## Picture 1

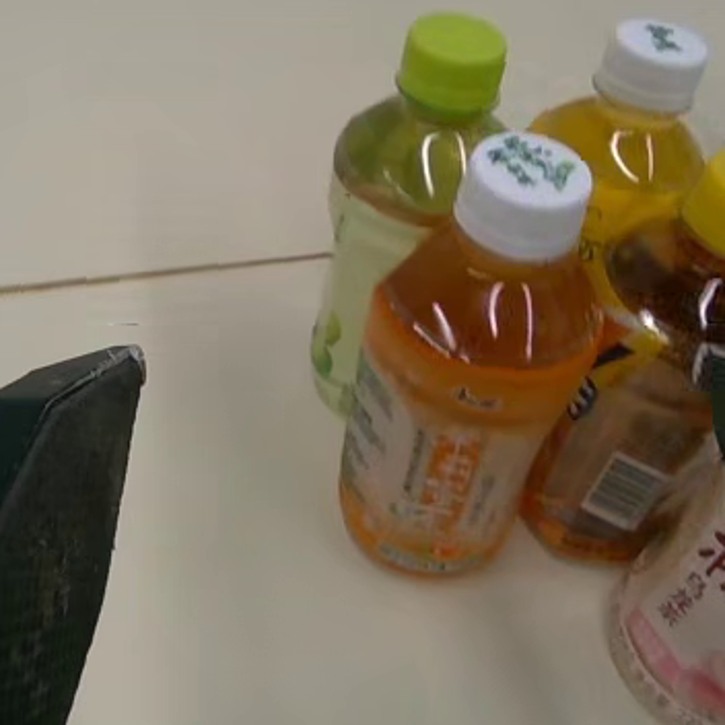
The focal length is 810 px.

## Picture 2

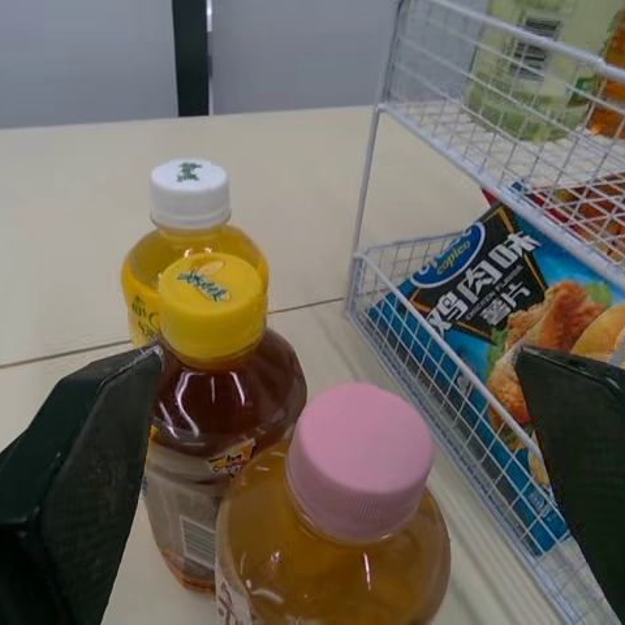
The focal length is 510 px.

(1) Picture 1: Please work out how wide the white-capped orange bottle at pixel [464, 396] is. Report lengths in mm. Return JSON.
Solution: {"estimate_mm": 57}
